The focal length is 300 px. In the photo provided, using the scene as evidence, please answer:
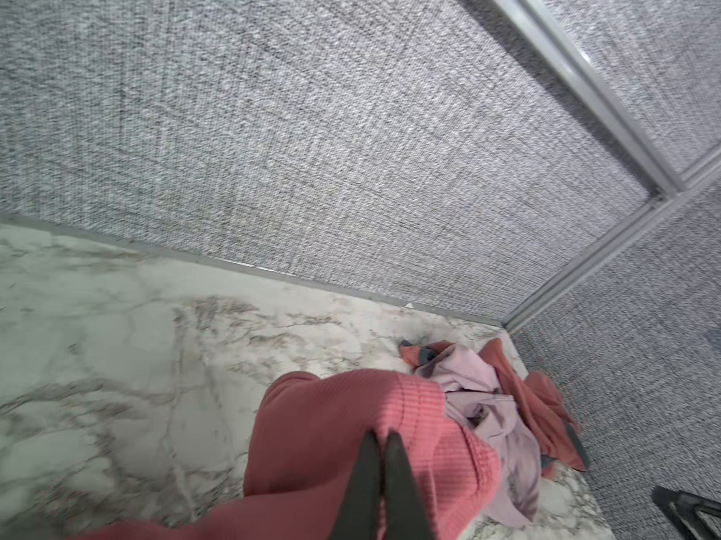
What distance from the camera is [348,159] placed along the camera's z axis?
0.458m

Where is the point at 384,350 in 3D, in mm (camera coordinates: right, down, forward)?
(47, 139, 549)

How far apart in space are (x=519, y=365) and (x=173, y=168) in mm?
811

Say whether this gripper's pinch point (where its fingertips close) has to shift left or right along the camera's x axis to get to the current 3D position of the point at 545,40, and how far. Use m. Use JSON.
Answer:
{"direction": "right", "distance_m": 0.215}

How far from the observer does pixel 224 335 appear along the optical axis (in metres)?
0.423

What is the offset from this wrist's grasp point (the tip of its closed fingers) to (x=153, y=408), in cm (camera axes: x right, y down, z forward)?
(-22.5, 8.6, 24.1)

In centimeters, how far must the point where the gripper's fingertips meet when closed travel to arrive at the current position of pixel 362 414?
1.1

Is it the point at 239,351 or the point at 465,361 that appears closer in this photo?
the point at 239,351

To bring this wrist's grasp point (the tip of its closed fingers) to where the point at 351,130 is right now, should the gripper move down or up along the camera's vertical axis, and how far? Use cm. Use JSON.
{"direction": "up", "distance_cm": 23.5}

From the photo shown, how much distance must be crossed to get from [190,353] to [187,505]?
15.3 cm

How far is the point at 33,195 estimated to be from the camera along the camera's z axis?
0.405 m

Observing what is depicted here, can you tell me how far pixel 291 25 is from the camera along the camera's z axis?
0.339m

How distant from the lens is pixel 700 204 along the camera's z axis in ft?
1.882

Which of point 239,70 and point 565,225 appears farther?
point 565,225

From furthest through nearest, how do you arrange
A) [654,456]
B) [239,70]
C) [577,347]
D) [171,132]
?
[577,347], [654,456], [171,132], [239,70]

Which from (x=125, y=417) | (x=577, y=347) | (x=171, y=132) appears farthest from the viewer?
(x=577, y=347)

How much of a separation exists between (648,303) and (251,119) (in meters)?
0.825

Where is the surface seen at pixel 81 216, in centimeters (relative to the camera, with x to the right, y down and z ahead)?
(-37.3, -6.7, 43.1)

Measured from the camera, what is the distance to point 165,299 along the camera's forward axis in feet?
1.360

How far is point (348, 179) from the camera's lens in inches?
18.98

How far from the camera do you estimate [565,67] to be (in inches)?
14.73

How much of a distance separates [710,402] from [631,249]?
312 millimetres

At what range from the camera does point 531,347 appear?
31.82 inches

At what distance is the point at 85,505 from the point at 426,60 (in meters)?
0.550

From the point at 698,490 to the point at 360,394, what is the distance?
2.618 feet

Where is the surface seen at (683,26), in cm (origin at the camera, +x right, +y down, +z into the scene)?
(45.0, -31.8, 40.1)

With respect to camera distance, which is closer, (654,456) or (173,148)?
(173,148)
